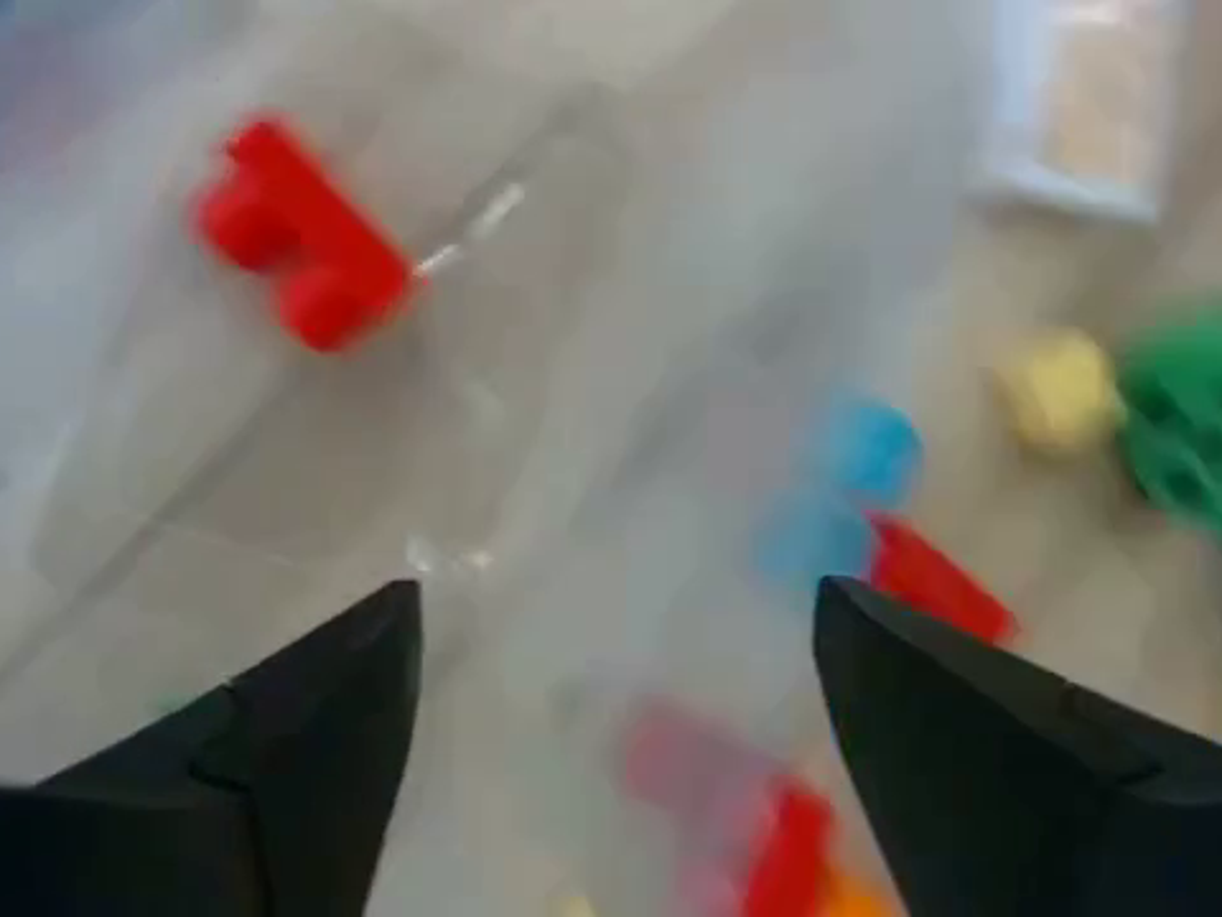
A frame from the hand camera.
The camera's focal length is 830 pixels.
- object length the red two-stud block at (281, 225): 5.8 cm
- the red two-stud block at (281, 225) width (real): 3.3 cm
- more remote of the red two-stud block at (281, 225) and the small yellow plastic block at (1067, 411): The small yellow plastic block
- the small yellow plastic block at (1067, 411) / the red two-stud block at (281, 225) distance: 29.1 cm
